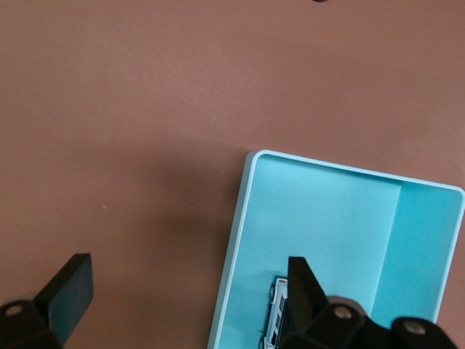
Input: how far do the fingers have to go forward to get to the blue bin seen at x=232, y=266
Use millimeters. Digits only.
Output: 184
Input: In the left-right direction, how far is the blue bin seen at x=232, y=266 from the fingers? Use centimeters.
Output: 3.2 right
